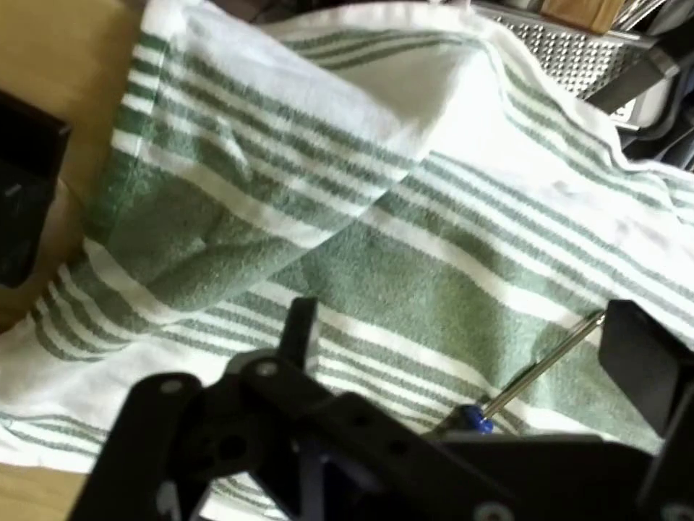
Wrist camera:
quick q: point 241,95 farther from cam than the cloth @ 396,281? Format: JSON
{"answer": false}

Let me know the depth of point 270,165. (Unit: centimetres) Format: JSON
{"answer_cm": 25.1}

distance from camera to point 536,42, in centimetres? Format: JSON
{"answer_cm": 36.4}

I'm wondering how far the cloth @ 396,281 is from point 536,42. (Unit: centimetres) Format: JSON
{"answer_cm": 20.2}

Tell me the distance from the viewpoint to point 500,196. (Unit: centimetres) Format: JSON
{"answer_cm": 27.3}

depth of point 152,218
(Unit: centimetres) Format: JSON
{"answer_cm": 26.9}

